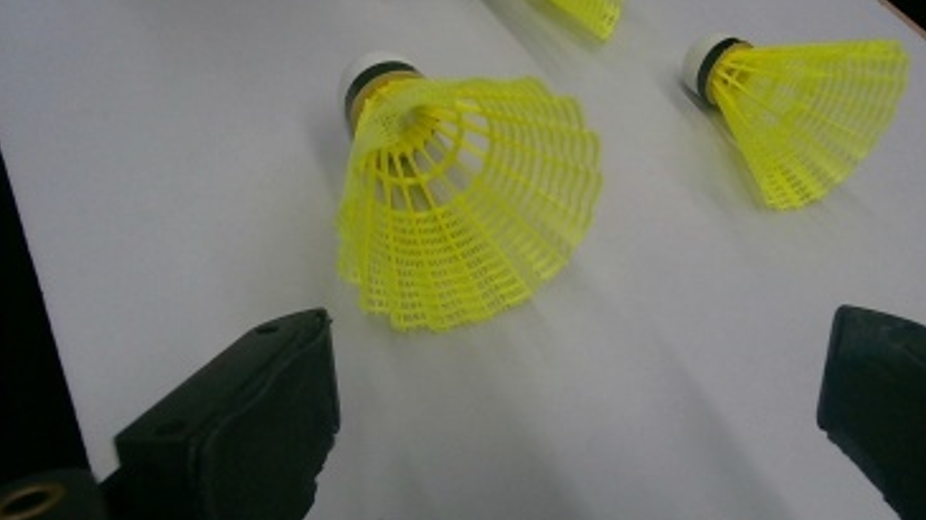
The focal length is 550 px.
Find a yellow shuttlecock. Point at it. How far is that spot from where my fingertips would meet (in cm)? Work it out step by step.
Where the fingertips would meet: at (575, 326), depth ≈ 11.2 cm
Yellow shuttlecock: at (802, 97), depth ≈ 21.6 cm
Forward = object depth − fingertip depth = 21.6 − 11.2 = 10.4 cm
Right of the fingertips ≈ 9.8 cm
Down from the fingertips ≈ -8.4 cm
Total distance = √(forward² + right² + down²) = √(10.4² + 9.8² + (-8.4)²) = 16.6 cm
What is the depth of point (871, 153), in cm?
26.7
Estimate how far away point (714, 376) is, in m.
0.16
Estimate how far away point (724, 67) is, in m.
0.22
